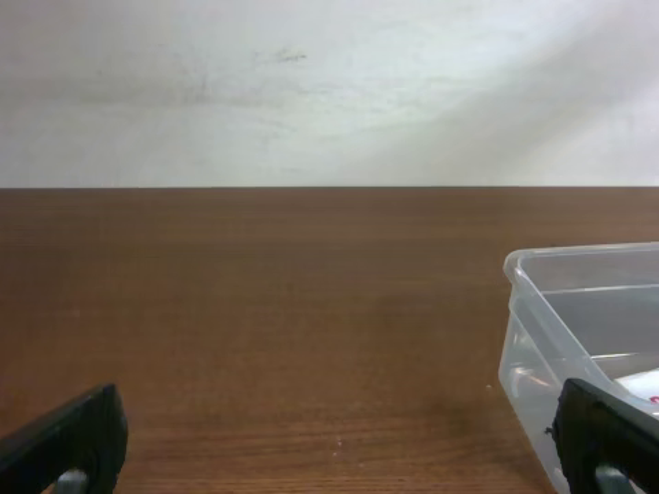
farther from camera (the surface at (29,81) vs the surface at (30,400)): The surface at (29,81).
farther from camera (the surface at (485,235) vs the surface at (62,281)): The surface at (485,235).
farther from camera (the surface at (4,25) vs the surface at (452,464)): The surface at (4,25).
